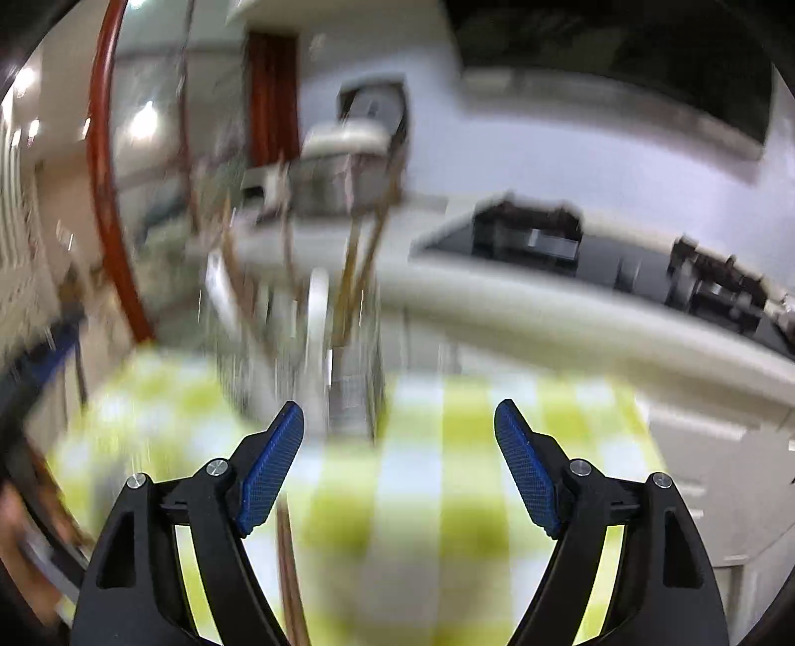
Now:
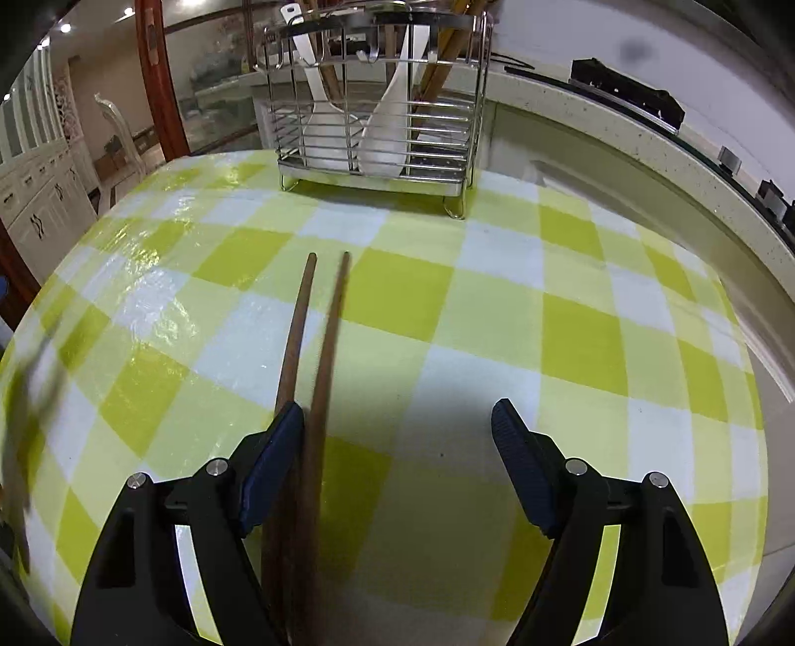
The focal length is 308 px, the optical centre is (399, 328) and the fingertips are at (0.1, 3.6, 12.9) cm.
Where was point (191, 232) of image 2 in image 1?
[168, 453]
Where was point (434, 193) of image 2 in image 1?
[352, 434]
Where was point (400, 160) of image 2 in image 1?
[323, 415]
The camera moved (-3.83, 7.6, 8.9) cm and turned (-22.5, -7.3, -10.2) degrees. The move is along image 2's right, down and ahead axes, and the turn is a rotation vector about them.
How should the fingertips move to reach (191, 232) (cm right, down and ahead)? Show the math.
Same point in image 1: (168, 453)
Lens distortion: too large to triangulate
Depth ~ 21.0 cm
Right of the camera ~ -17.9 cm
Down from the camera ~ -8.3 cm
From the fingertips = (right, down, depth) - fingertips = (-17.9, -8.3, 21.0) - (0.1, 3.6, 12.9) = (-18.0, -11.9, 8.1) cm
If I closed now, would that point be between the fingertips? no
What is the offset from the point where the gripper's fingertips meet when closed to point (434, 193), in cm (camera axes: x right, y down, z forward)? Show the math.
Same point in image 1: (352, 434)
Lens distortion: too large to triangulate
Depth ~ 19.1 cm
Right of the camera ~ 2.3 cm
Down from the camera ~ -9.1 cm
From the fingertips = (right, down, depth) - fingertips = (2.3, -9.1, 19.1) - (0.1, 3.6, 12.9) = (2.2, -12.7, 6.2) cm
If I closed now, would that point be between the fingertips? no
